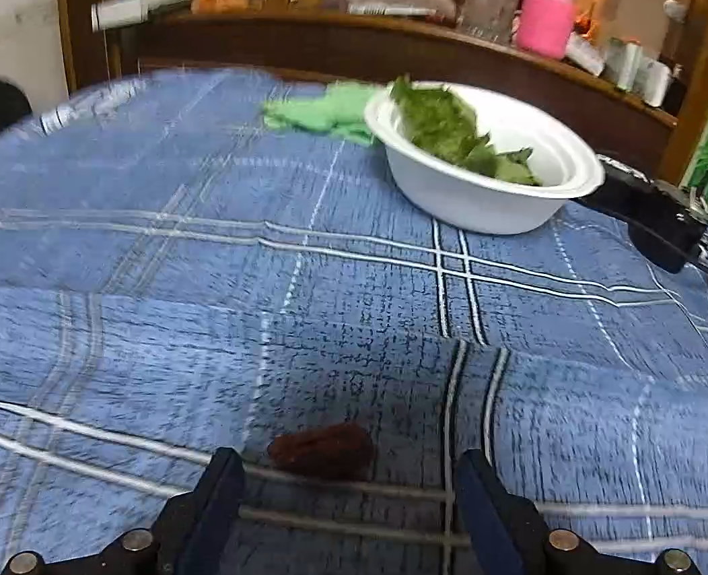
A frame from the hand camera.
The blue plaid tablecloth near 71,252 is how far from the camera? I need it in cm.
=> It's 19 centimeters away.
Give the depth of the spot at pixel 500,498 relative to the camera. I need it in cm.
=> It's 8 centimeters away.
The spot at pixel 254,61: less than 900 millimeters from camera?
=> yes
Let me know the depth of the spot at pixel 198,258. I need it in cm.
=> 19 centimeters, roughly.
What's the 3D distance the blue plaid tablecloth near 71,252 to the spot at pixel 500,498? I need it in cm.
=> Around 23 centimeters.
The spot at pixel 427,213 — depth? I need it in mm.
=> It's about 247 millimeters away.
